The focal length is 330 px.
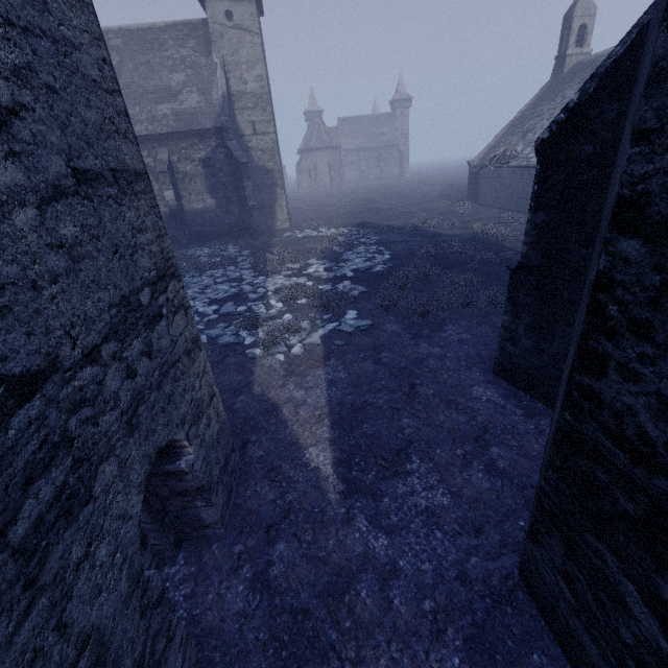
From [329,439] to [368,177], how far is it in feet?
262

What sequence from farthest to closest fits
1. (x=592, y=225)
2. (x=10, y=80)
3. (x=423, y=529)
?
(x=592, y=225)
(x=423, y=529)
(x=10, y=80)

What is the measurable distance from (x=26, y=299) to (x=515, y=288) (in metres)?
6.21

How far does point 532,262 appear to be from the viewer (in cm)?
531

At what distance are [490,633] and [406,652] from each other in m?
0.81

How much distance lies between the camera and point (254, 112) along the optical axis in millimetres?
22969

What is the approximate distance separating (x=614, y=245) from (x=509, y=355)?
4671mm

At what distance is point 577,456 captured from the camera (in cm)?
244

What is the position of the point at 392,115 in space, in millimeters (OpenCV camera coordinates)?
(13010, -48242, 73688)

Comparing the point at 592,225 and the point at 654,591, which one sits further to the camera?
the point at 592,225

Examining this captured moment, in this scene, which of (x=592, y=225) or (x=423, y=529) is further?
(x=592, y=225)

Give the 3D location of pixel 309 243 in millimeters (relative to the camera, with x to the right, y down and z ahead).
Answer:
(-1479, -5444, 20141)

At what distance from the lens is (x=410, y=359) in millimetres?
7512

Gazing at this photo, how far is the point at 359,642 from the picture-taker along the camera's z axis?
317 cm

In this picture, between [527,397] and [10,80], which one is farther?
[527,397]

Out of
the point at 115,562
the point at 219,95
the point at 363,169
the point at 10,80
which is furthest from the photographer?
the point at 363,169

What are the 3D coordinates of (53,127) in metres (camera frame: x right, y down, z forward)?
(-1.79, -1.32, 2.13)

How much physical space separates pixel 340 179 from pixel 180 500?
6791 cm

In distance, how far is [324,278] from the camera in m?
13.5

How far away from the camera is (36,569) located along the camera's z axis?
1.64 m

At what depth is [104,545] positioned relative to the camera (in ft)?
6.95

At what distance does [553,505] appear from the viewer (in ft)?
9.16

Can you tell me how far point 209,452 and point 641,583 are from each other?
12.9 ft
